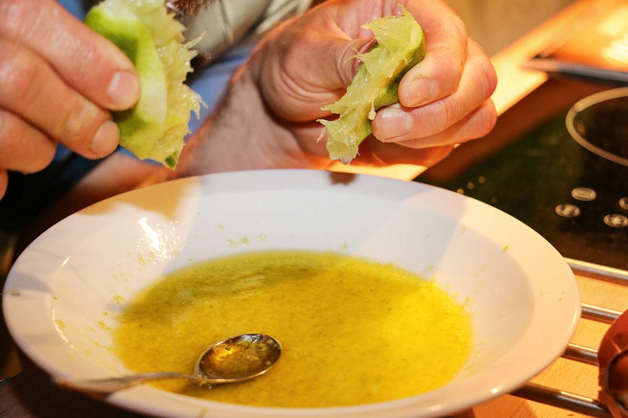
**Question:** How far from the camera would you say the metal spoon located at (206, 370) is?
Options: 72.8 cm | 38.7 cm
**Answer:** 38.7 cm

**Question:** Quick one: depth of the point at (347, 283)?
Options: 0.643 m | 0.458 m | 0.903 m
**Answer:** 0.458 m

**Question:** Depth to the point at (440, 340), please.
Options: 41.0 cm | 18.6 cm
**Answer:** 41.0 cm

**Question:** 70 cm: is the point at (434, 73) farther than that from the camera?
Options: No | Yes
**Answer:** No

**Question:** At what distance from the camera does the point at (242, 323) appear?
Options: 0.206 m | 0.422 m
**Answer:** 0.422 m

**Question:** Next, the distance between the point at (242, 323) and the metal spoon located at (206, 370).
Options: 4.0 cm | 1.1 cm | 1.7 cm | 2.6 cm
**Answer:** 4.0 cm

